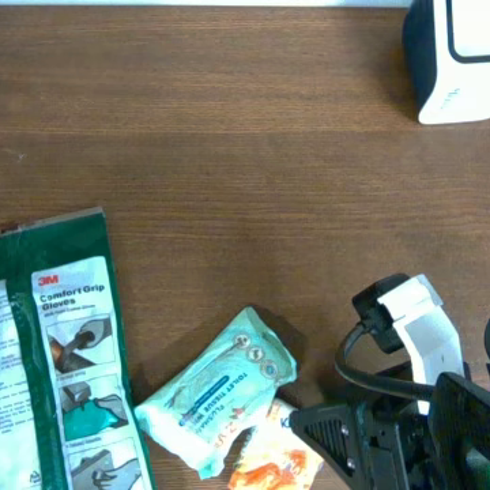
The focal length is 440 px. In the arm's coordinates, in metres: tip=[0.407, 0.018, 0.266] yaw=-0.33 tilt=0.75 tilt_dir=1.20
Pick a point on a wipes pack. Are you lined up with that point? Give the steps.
Wipes pack: at (210, 403)
Where the gripper would land, going straight down: (199, 384)
Gap right in the picture ≈ 0.009 m
Gap up in the picture ≈ -0.013 m
Picture right, in the arm's axes = (cos(yaw), sin(yaw)) = (cos(-0.33), sin(-0.33)) = (0.946, -0.324)
Picture up, in the arm's axes = (-sin(yaw), cos(yaw)) = (0.324, 0.946)
Move = gap right * picture right + gap up * picture up = 0.009 * (0.946, -0.324) + (-0.013) * (0.324, 0.946) = (0.004, -0.015) m
Target = tip + move = (0.407, 0.018) + (0.004, -0.015) = (0.411, 0.003) m
Distance to move = sqrt(0.004^2 + (-0.015)^2) = 0.016 m
Lined up (within 0.02 m)? 0.016 < 0.02, so yes
